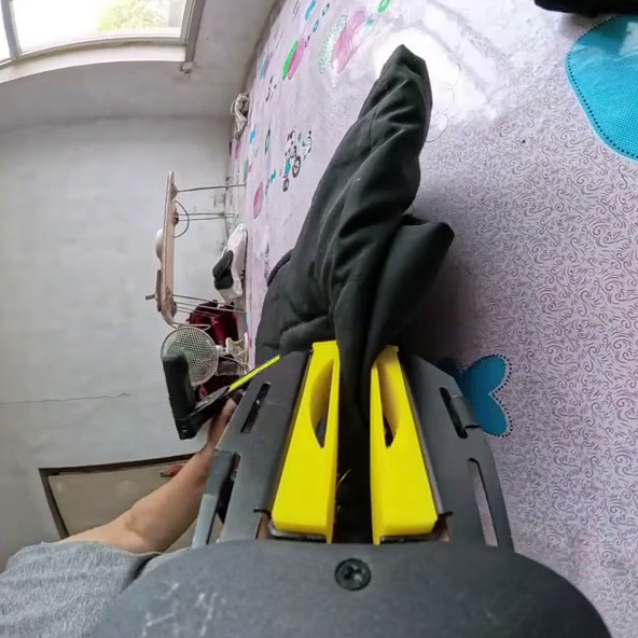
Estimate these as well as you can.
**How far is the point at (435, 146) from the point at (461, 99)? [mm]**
100 mm

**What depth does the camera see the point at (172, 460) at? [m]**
3.003 m

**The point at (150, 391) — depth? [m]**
3.013 m

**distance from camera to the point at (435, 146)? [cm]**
48.5 cm

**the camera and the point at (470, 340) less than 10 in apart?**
no

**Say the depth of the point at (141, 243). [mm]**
3173 mm

